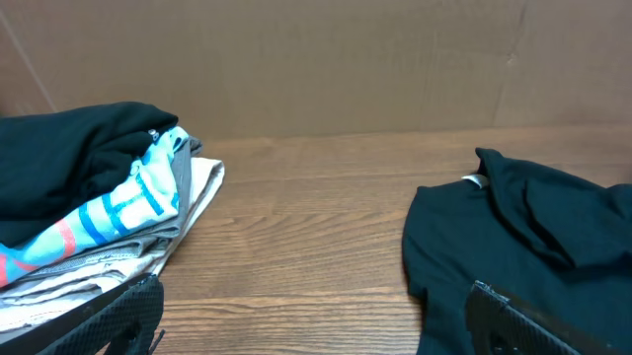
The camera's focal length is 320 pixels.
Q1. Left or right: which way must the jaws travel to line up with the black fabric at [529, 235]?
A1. Right

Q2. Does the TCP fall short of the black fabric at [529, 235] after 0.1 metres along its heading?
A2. Yes

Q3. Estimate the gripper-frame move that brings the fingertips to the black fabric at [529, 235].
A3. 0.230 metres right, 0.135 metres down, 0.213 metres forward

